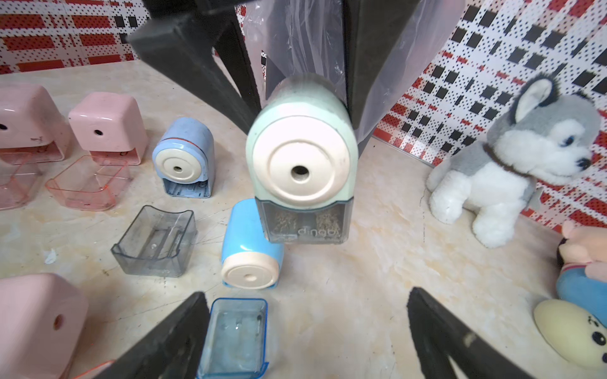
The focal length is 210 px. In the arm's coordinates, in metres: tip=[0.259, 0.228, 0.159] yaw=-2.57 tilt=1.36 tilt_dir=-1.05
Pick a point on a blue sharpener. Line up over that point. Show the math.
Blue sharpener: pixel (251, 252)
Spot straight below the gripper: below the picture
Error right in the picture ≈ -0.033 m
Error up in the picture ≈ 0.063 m
Picture right, in the arm's axes = (cos(yaw), sin(yaw)) = (cos(-2.57), sin(-2.57)) = (-0.841, -0.541)
Picture up, in the arm's axes = (-sin(yaw), cos(yaw)) = (0.541, -0.841)
Move = error right × picture right + error up × picture up = -0.033 × (-0.841, -0.541) + 0.063 × (0.541, -0.841) = (0.062, -0.035) m
Goal = tip + move = (0.259, 0.228) + (0.062, -0.035) = (0.321, 0.193) m
Distance to move = √(0.062² + (-0.035)²) = 0.071 m
Lined up to begin with (within 0.02 m)? 0.071 ≥ 0.02, so no
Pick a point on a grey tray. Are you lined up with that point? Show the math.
Grey tray: pixel (156, 241)
Spot straight below the gripper: below the picture
Error right in the picture ≈ -0.148 m
Error up in the picture ≈ 0.112 m
Picture right, in the arm's axes = (cos(yaw), sin(yaw)) = (cos(-2.57), sin(-2.57)) = (-0.841, -0.541)
Picture up, in the arm's axes = (-sin(yaw), cos(yaw)) = (0.541, -0.841)
Move = error right × picture right + error up × picture up = -0.148 × (-0.841, -0.541) + 0.112 × (0.541, -0.841) = (0.185, -0.014) m
Goal = tip + move = (0.259, 0.228) + (0.185, -0.014) = (0.444, 0.214) m
Distance to move = √(0.185² + (-0.014)²) = 0.186 m
Lined up (within 0.02 m)? 0.186 ≥ 0.02, so no
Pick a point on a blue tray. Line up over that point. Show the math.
Blue tray: pixel (234, 337)
Spot straight below the gripper: below the picture
Error right in the picture ≈ -0.038 m
Error up in the picture ≈ 0.030 m
Picture right, in the arm's axes = (cos(yaw), sin(yaw)) = (cos(-2.57), sin(-2.57)) = (-0.841, -0.541)
Picture up, in the arm's axes = (-sin(yaw), cos(yaw)) = (0.541, -0.841)
Move = error right × picture right + error up × picture up = -0.038 × (-0.841, -0.541) + 0.030 × (0.541, -0.841) = (0.048, -0.005) m
Goal = tip + move = (0.259, 0.228) + (0.048, -0.005) = (0.307, 0.223) m
Distance to move = √(0.048² + (-0.005)²) = 0.048 m
Lined up to begin with (within 0.02 m)? 0.048 ≥ 0.02, so no
